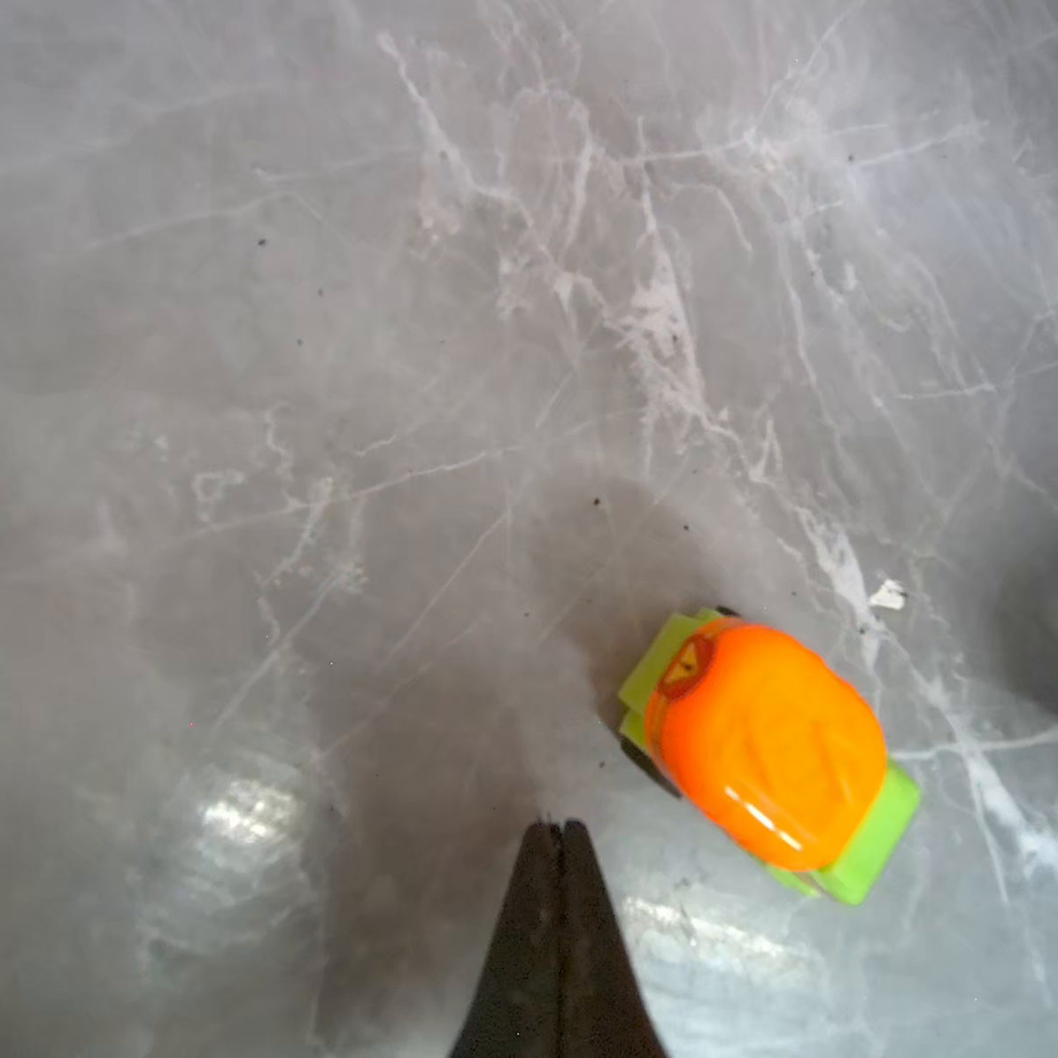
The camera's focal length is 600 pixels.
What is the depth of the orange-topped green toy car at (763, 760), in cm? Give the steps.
Real size ≈ 2.5 cm
Edges: (711, 820), (838, 676)
Size in the image = √((838 - 711)² + (820 - 676)²) = 192 px
Distance = focal length · real size / size in the image = 600 · 2.5 / 192 = 7.8 cm
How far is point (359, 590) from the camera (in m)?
0.104
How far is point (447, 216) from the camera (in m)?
0.109
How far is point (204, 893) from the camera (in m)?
0.097
